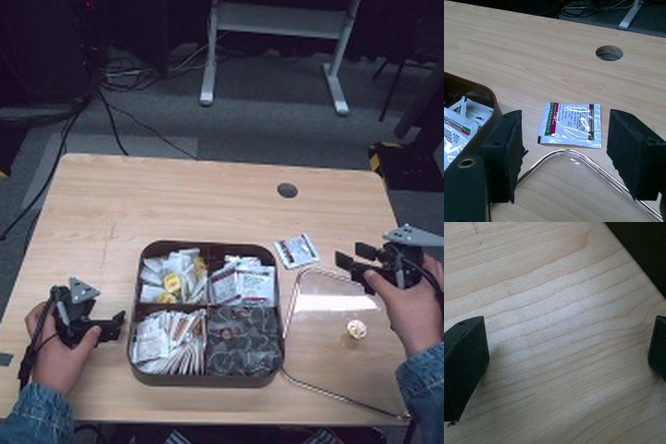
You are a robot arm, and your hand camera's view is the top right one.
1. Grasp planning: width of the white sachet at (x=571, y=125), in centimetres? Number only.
8.4
